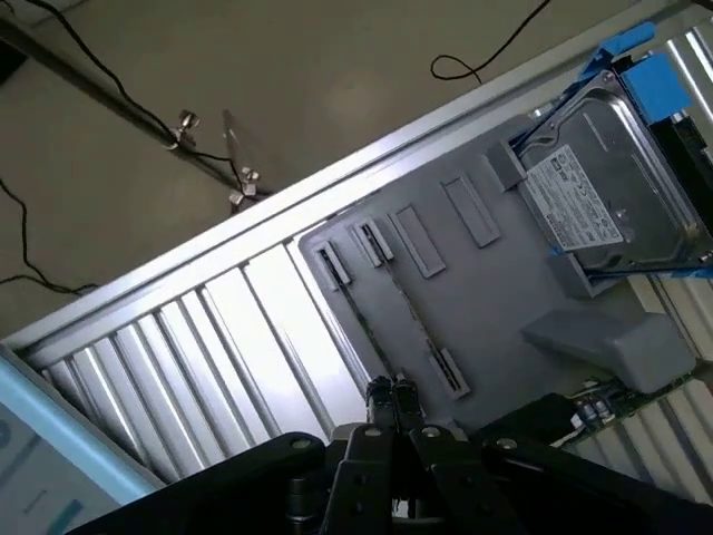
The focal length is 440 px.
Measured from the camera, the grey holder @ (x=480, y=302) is 0.33 m away.
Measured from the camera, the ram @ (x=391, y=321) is 0.33 m away.
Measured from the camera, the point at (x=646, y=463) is 0.33 m away.
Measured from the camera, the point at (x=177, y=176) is 1.26 m away.
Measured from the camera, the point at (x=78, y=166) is 1.27 m away.
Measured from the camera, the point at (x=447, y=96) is 1.22 m away.
